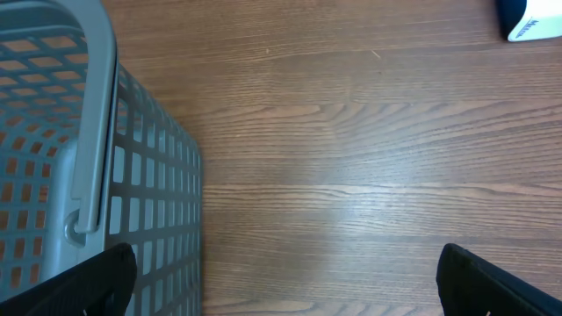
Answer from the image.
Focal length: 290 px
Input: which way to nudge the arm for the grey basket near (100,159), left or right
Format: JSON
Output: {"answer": "left"}
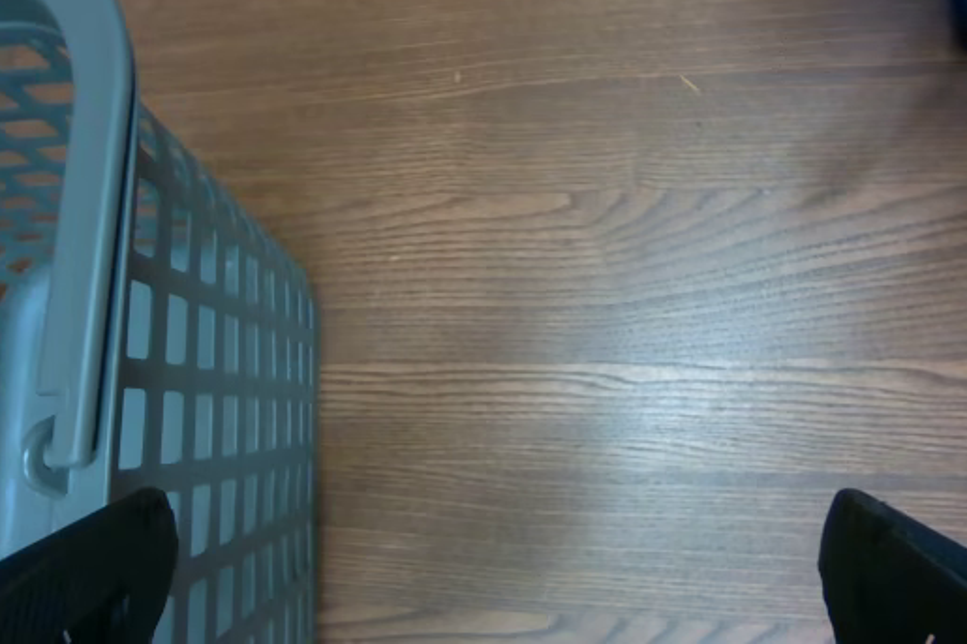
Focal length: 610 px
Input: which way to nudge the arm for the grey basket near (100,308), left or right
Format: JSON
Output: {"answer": "left"}
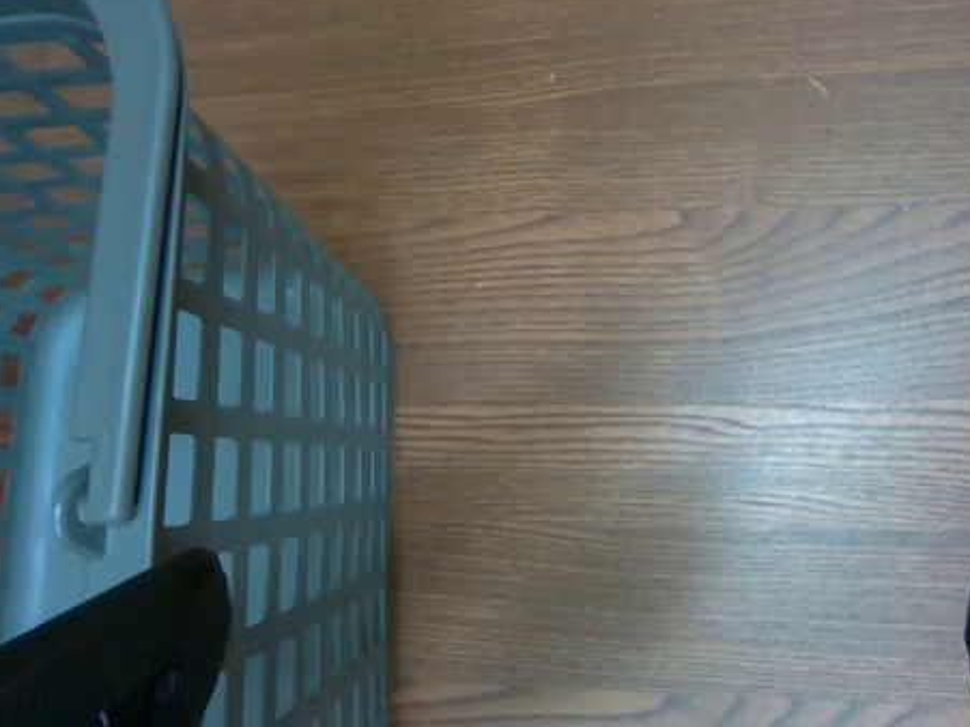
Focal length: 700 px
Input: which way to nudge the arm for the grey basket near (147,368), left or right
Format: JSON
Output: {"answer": "left"}
